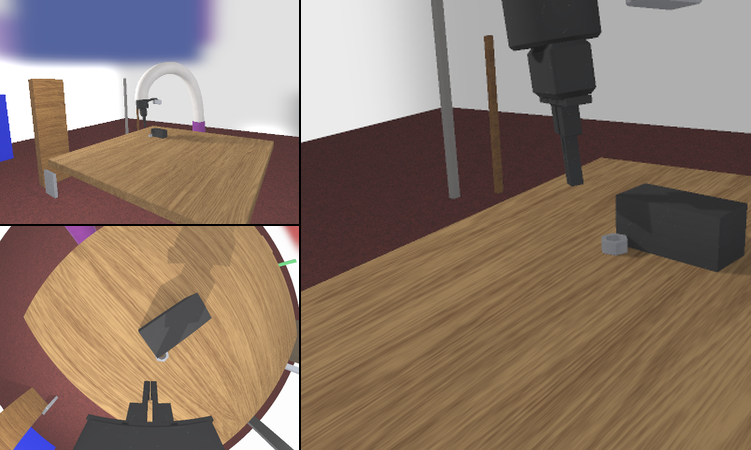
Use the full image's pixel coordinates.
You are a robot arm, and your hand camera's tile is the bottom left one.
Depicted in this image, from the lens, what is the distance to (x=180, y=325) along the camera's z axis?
0.140m

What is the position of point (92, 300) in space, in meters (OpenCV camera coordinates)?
(-0.086, -0.057, 0.162)

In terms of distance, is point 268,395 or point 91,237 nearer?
point 91,237

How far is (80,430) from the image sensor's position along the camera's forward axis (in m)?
1.225

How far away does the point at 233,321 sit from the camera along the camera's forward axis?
0.193 metres

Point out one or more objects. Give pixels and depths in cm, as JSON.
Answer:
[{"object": "nut", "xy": [163, 358], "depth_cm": 18.0}, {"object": "block", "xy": [174, 324], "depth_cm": 13.9}]

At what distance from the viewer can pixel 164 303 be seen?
0.175 meters

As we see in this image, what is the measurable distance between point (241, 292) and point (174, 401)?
0.267m

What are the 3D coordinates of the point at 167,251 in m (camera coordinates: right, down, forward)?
(0.030, -0.146, 0.162)

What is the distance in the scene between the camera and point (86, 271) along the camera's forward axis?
15.3 cm

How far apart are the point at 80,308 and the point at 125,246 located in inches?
4.92

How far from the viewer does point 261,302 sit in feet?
0.652

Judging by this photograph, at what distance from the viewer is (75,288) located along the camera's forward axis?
155 millimetres

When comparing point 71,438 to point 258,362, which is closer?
point 258,362

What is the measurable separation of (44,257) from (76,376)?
5.899 ft

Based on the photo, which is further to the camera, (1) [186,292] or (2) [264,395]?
(2) [264,395]

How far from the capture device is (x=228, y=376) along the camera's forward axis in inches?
8.28

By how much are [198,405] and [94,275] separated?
31.6cm
